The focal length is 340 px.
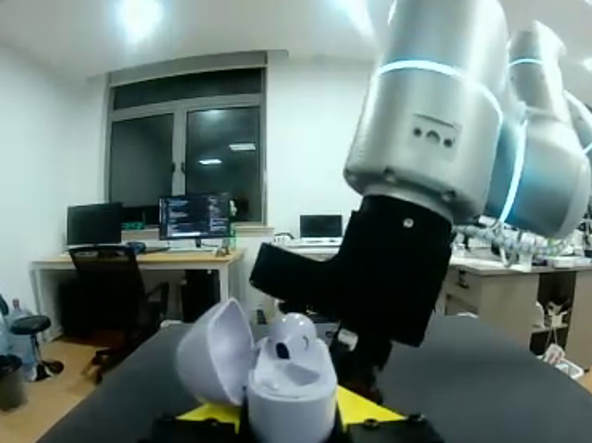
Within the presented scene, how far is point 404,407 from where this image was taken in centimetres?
33.2

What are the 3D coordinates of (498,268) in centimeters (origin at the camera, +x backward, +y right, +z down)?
(-137.3, 96.1, 19.6)

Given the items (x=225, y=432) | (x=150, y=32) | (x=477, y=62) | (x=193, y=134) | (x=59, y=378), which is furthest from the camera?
(x=193, y=134)

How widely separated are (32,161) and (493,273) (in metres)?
3.173

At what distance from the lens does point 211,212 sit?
7.981ft

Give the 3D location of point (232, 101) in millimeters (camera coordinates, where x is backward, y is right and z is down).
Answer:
(-2971, -585, -1139)

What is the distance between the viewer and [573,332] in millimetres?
1345

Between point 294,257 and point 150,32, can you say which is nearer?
point 294,257

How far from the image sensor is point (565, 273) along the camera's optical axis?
57.26 inches

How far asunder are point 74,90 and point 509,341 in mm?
3569

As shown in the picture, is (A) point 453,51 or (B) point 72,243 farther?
(B) point 72,243

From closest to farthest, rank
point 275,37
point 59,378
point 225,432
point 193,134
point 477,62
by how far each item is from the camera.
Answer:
1. point 225,432
2. point 477,62
3. point 59,378
4. point 275,37
5. point 193,134

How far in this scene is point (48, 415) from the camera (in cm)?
113.6

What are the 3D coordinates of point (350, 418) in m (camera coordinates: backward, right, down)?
(-0.082, 0.016, 0.055)

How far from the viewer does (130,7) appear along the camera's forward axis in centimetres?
177.3

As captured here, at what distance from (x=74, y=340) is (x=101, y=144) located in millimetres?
1945

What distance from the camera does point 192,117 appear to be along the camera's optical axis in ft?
9.837

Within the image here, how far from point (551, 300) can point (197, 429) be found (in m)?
2.103

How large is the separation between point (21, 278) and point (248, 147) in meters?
2.221

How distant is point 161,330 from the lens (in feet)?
1.999

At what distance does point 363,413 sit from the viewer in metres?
0.084

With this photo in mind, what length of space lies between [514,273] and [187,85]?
308.2cm
